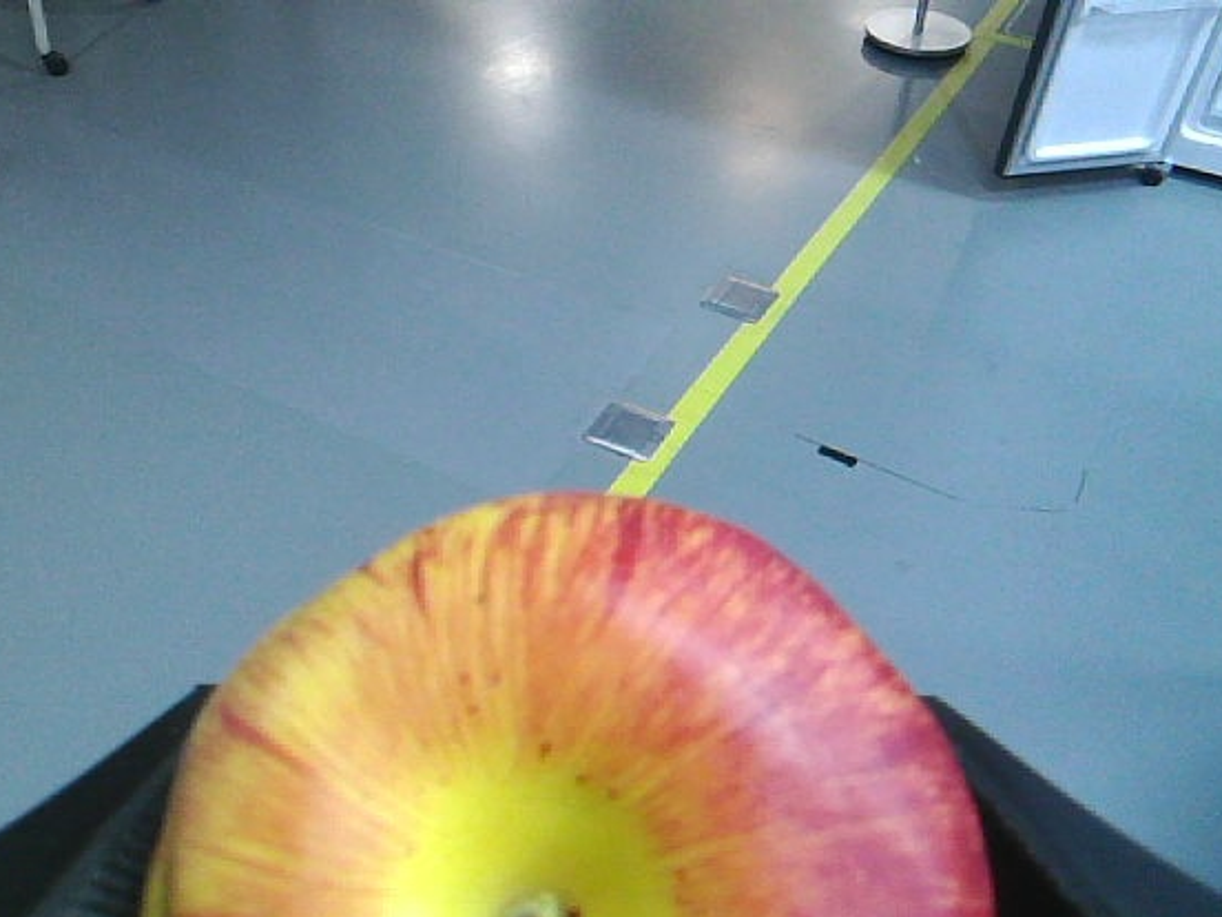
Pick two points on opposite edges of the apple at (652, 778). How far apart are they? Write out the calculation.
Actual size ≈ 6.6 cm
Opposite edges: (173, 778), (961, 778)
Apparent size = 961 − 173 = 788 px
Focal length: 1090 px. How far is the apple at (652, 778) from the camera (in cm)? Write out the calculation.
Depth = focal length × actual size ÷ apparent size = 1090 × 6.6 ÷ 788 = 9.1 cm
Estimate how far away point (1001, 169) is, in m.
2.357
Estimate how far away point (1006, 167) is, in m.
2.335
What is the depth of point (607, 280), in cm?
212.5
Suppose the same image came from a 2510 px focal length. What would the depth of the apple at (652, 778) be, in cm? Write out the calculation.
Depth = focal length × actual size ÷ apparent size = 2510 × 6.6 ÷ 788 = 21.0 cm
